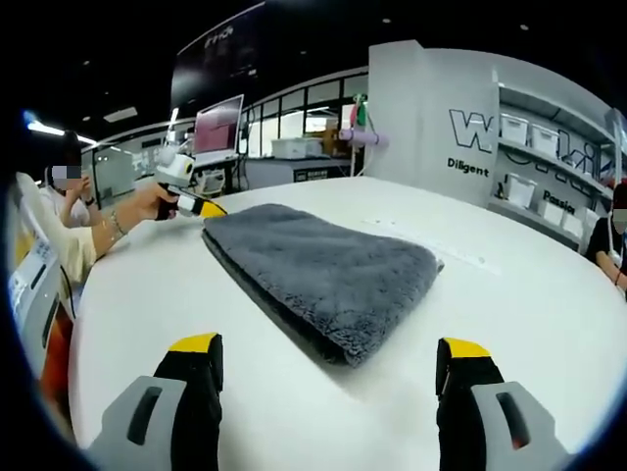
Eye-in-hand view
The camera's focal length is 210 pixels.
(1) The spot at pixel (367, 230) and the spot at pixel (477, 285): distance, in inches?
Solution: ~8.9in.
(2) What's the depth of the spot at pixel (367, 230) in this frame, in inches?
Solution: ~15.5in.
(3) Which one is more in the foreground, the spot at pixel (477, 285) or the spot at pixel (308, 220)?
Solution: The spot at pixel (477, 285).
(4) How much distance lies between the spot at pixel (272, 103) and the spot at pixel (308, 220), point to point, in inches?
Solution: ~234.3in.
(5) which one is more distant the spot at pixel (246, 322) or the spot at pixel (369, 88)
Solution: The spot at pixel (369, 88).
